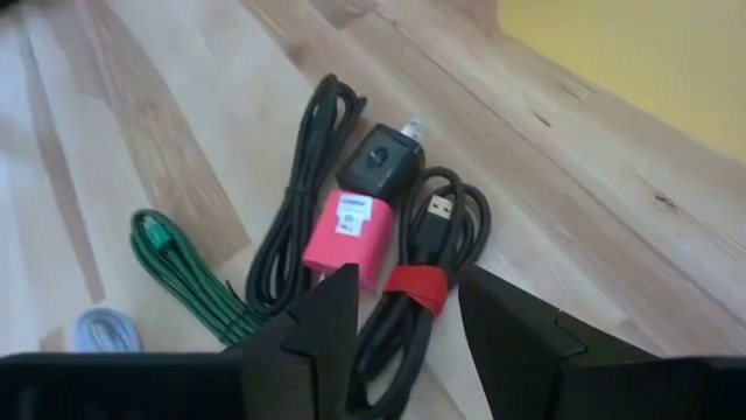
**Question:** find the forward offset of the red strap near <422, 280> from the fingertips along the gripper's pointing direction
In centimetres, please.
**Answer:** around 5.1 centimetres

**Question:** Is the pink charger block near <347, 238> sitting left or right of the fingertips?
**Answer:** left

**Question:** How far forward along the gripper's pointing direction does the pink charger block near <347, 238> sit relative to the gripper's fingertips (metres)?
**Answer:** around 0.064 metres

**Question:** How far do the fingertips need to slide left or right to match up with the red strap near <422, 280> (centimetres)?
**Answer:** 1.0 centimetres to the right

